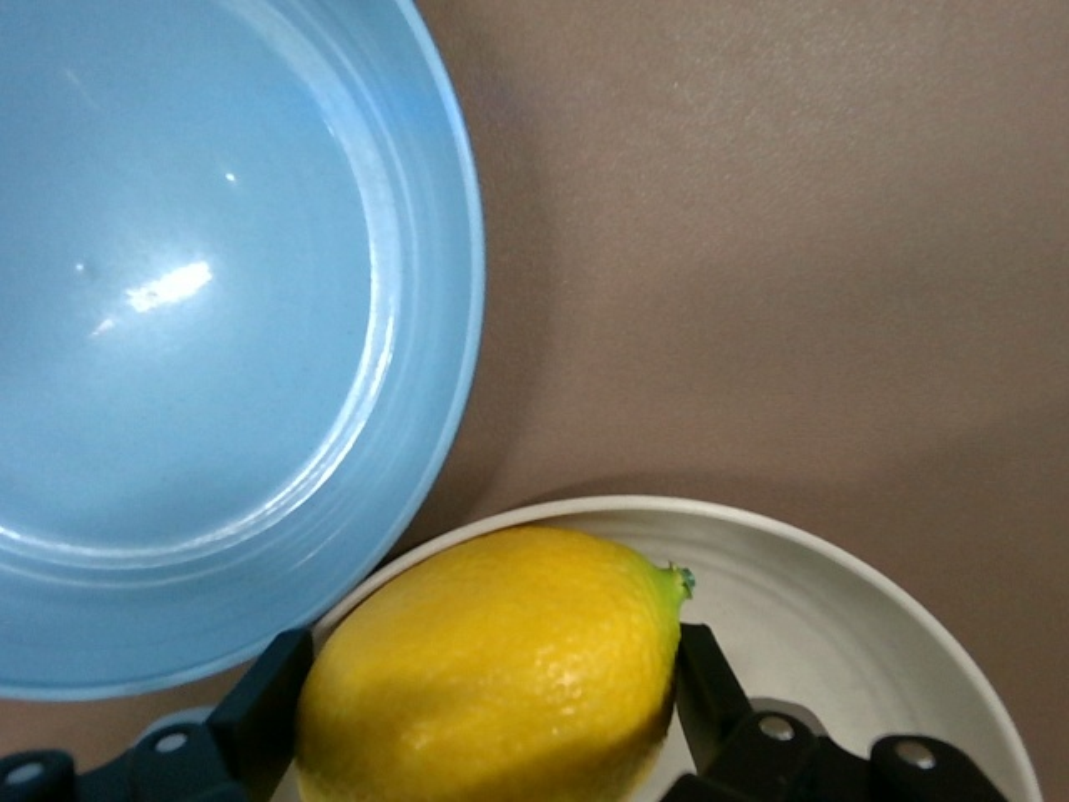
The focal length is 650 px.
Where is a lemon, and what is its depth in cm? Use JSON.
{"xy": [503, 675], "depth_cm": 11.4}
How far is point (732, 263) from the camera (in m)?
0.160
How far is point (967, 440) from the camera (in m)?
0.164
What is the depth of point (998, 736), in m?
0.150
